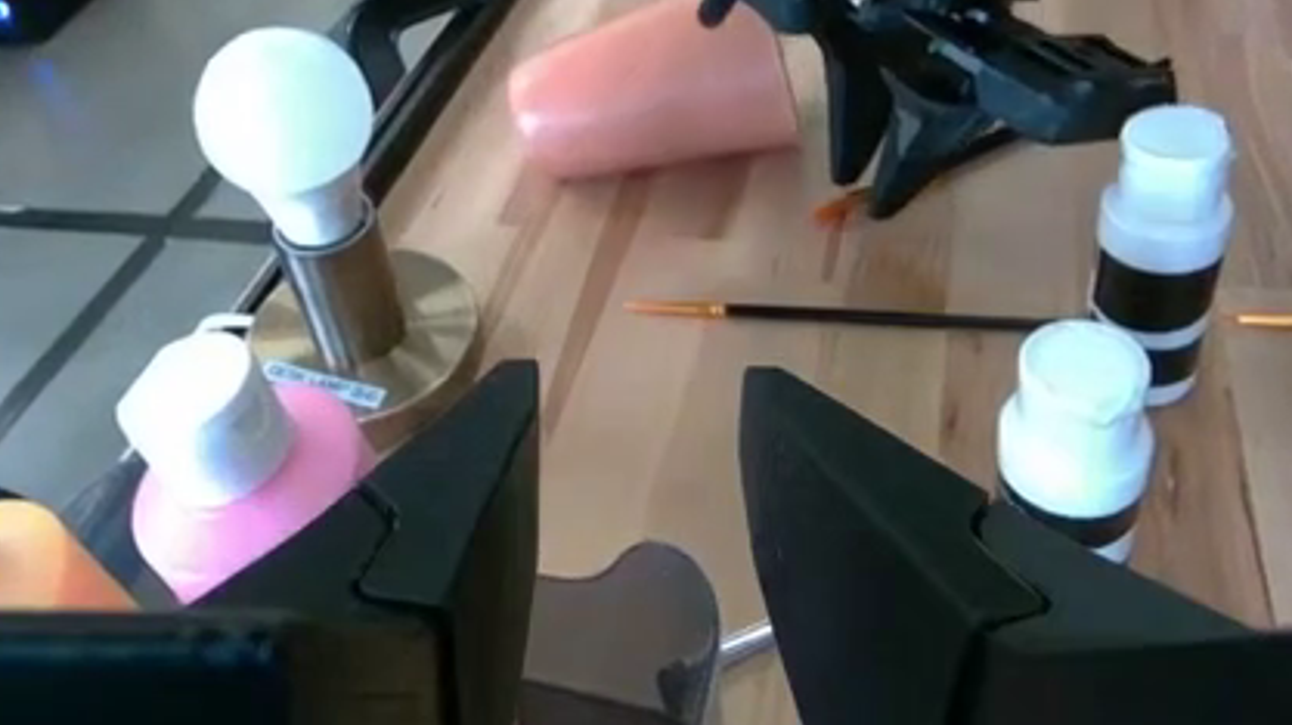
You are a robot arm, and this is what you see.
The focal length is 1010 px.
What is the real-world size of the orange cup at its longest (cm)? -> 12.7 cm
Is the orange cup small enough across to fit a 10 cm opening? -> yes
Give the depth of the pink bottle seen at (255, 450) relative to the camera. Measure in cm. -> 19.6 cm
